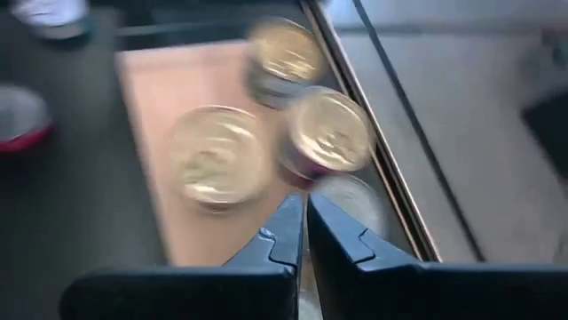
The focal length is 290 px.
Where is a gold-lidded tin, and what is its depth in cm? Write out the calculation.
Location: (217, 150)
Edges: (172, 170), (263, 144)
Apparent span = √((263 - 172)² + (170 - 144)²) = 95 px
Physical span ≈ 7.9 cm
Depth = focal length × physical span / apparent span = 290 × 7.9 / 95 = 24.1 cm
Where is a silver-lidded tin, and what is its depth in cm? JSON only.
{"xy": [326, 148], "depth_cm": 28.0}
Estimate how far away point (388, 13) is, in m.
2.163
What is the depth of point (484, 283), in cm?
3.5
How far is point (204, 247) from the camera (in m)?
0.287
